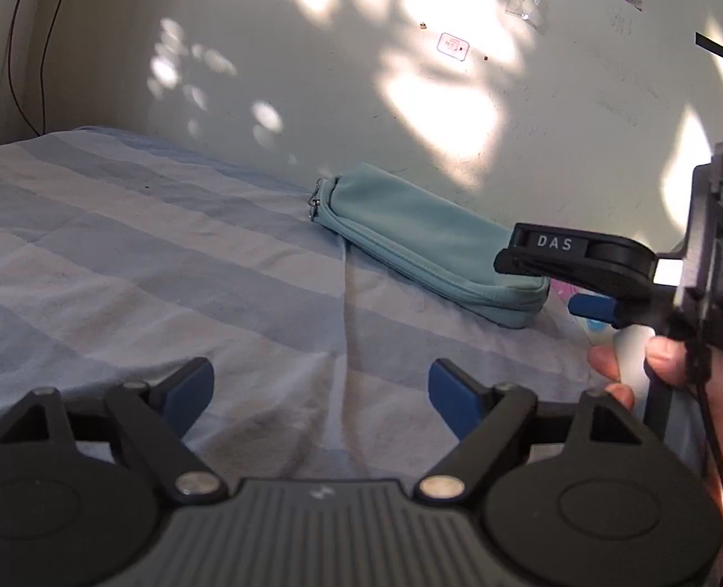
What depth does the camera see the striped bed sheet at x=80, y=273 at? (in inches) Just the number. 7.5
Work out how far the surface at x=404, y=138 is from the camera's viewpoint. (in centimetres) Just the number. 44.4
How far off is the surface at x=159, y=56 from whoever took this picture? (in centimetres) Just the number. 40.1
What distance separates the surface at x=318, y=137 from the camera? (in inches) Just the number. 17.6
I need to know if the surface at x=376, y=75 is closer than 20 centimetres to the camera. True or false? false
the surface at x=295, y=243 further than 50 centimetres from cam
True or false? false
